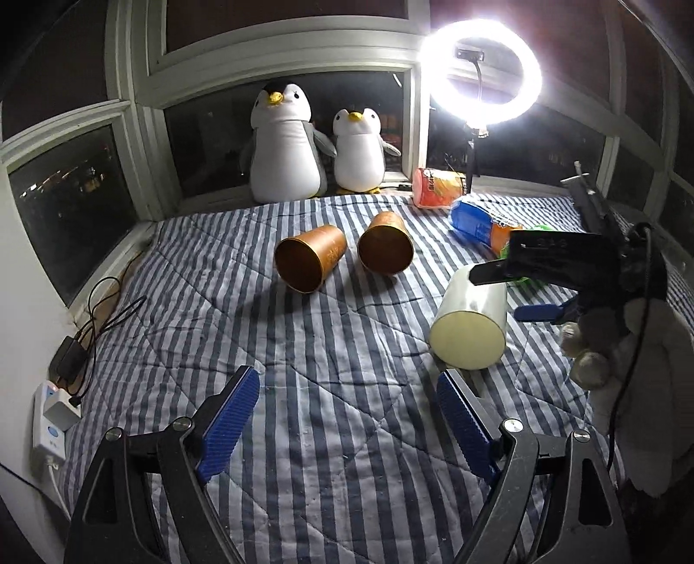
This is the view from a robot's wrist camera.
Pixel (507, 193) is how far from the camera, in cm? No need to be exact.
64 cm

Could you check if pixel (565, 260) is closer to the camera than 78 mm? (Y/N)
N

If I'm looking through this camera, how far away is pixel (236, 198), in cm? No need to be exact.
62 cm

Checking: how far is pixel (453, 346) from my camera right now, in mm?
233 mm

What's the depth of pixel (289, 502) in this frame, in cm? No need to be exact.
16 cm

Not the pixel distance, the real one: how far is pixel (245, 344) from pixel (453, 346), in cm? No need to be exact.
21 cm

